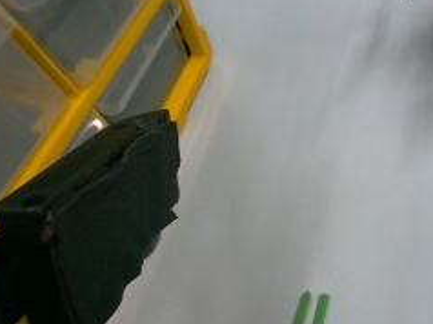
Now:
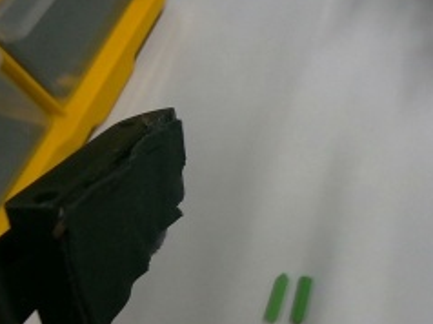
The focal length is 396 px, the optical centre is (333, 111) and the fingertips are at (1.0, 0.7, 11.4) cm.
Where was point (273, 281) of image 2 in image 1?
[299, 297]
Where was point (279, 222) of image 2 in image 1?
[303, 250]
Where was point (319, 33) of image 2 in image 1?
[337, 88]
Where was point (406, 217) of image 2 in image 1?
[405, 248]
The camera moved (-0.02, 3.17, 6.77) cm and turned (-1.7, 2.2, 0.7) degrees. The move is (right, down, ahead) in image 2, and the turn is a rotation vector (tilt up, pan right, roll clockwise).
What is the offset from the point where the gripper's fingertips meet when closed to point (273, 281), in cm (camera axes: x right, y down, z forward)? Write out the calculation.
Same point in image 1: (299, 297)
Lens distortion: small, but the point shifts too little to triangulate reliably
Depth by eye ≈ 23.1 cm
Right of the camera = (x - centre x) × depth / focal length = (273 - 333) × 23.1 / 396 = -3.5 cm
Down from the camera = (y - centre y) × depth / focal length = (281 - 111) × 23.1 / 396 = 9.9 cm
Offset = (right, down, depth) - fingertips = (-3.5, 9.9, 23.1) - (1.0, 0.7, 11.4) = (-4.5, 9.2, 11.7) cm
Between the fingers? no
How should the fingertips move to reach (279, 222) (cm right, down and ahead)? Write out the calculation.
Same point in image 1: (303, 250)
Lens distortion: small
Without the rotation = (303, 250) rotated by (1.7, -2.2, -0.7) degrees = (290, 238)
Shift in y = 238 - 222 = 16 px
Pixels from centre = 238 - 111 = 127 px
Depth = (focal length × move down - pixels from centre × move ahead) / shift = (396 × 3.17 - 127 × 6.77) / 16 = (1255.32 - 859.79) / 16 = 395.53 / 16 = 24.7 cm
Right of the camera = (x - centre x) × depth / focal length = (279 - 333) × 24.7 / 396 = -3.4 cm
Down from the camera = (y - centre y) × depth / focal length = (222 - 111) × 24.7 / 396 = 6.9 cm
Offset = (right, down, depth) - fingertips = (-3.4, 6.9, 24.7) - (1.0, 0.7, 11.4) = (-4.4, 6.2, 13.3) cm
Between the fingers? no
